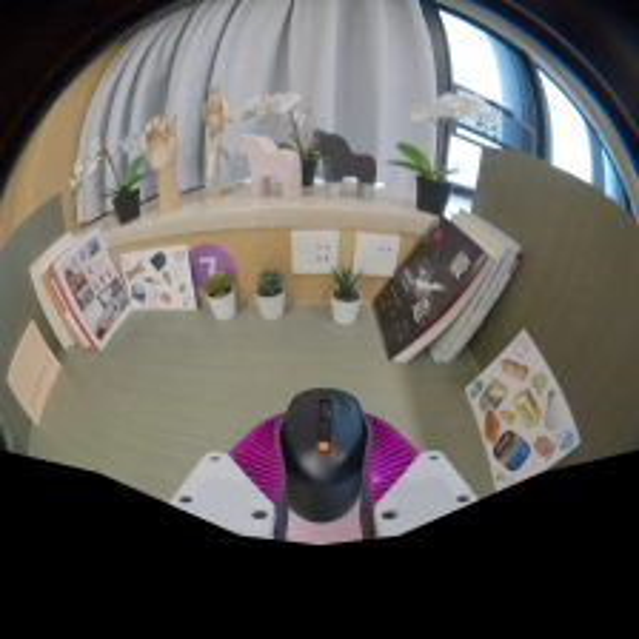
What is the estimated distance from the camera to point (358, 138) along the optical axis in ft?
2.081

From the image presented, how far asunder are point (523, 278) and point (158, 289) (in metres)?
0.726

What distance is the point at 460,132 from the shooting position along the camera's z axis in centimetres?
68.0

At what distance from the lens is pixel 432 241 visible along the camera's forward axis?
41.9 centimetres

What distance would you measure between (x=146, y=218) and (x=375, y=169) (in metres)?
0.534

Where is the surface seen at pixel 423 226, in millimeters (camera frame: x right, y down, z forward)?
(207, -183, 445)

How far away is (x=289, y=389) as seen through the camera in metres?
0.378

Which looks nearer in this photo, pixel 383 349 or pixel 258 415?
pixel 258 415

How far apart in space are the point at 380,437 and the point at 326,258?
16.02 inches

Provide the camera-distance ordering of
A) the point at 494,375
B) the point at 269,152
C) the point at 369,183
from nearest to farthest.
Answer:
the point at 494,375, the point at 269,152, the point at 369,183

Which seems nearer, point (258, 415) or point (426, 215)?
point (258, 415)

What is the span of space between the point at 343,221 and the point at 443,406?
36.9 cm

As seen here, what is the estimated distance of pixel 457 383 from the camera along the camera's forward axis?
0.385 meters

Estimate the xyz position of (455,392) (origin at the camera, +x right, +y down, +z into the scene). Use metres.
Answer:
(0.231, 0.126, 0.370)

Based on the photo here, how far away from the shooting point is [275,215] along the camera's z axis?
429mm

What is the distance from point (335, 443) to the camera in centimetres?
10.7

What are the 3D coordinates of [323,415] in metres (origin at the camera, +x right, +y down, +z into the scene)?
(0.002, 0.048, 0.117)

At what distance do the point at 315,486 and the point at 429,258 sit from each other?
16.47 inches

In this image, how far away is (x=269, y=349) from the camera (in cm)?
44.3

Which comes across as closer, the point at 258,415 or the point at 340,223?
the point at 258,415

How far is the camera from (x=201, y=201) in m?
0.515

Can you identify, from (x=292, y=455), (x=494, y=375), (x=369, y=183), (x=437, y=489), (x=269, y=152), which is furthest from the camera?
(x=369, y=183)

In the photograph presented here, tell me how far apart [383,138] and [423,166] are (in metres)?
0.318
